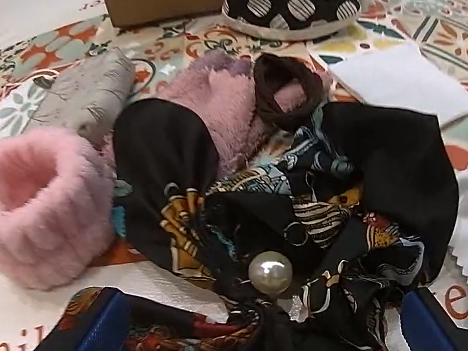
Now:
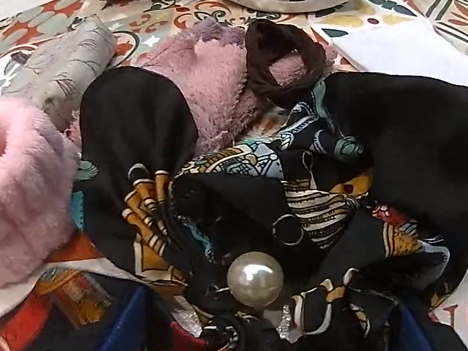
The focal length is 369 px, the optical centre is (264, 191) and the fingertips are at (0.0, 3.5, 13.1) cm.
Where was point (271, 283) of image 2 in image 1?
[283, 275]
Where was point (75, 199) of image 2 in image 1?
[116, 213]
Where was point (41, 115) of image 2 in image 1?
[85, 142]
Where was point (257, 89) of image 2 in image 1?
[265, 116]
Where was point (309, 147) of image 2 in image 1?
[310, 167]
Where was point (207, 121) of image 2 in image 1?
[225, 146]
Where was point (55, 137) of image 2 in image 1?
[97, 161]
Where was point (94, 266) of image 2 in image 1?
[133, 269]
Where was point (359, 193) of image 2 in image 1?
[352, 203]
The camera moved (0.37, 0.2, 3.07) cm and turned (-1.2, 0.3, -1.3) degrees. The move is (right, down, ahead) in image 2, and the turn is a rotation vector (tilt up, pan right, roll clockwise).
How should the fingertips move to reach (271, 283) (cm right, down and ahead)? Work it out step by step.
Match in image 1: (283, 275)
Lens distortion: small
Corrected for the turn = (283, 275) rotated by (1.2, -0.3, 1.3) degrees = (279, 267)
Parallax in y = 267 − 283 = -16 px
Pixels from centre = 267 − 191 = 76 px
Depth = (focal length × move down − pixels from centre × move ahead) ÷ parallax = (369 × 0.2 − 76 × 3.07) ÷ (-16) = (73.8 − 233.32) ÷ (-16) = -159.52 ÷ (-16) = 10.0 cm
Right of the camera = (x − centre x) × depth ÷ focal length = (271 − 264) × 10.0 ÷ 369 = 0.2 cm
Down from the camera = (y − centre y) × depth ÷ focal length = (283 − 191) × 10.0 ÷ 369 = 2.5 cm
From the fingertips = (right, down, depth) − fingertips = (0.2, 2.5, 10.0) − (0.0, 3.5, 13.1) = (0.2, -1.0, -3.1) cm
Between the fingers? maybe
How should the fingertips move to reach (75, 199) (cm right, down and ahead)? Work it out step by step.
Match in image 1: (116, 213)
Lens distortion: too large to triangulate
Depth ≈ 12.7 cm
Right of the camera ≈ -7.2 cm
Down from the camera ≈ 0.3 cm
From the fingertips = (right, down, depth) − fingertips = (-7.2, 0.3, 12.7) − (0.0, 3.5, 13.1) = (-7.2, -3.2, -0.4) cm
Between the fingers? no
